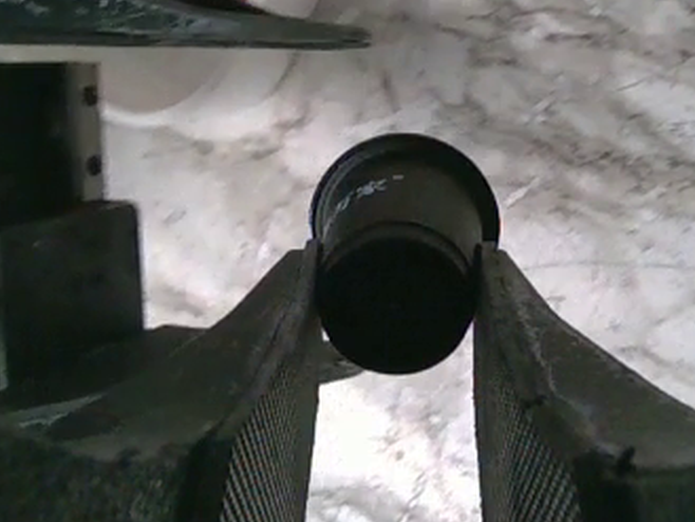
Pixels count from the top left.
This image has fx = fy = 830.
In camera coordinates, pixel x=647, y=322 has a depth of 32.8 centimetres.
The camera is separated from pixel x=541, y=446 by 6.9 centimetres.
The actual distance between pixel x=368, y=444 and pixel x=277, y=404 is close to 30.3 centimetres.
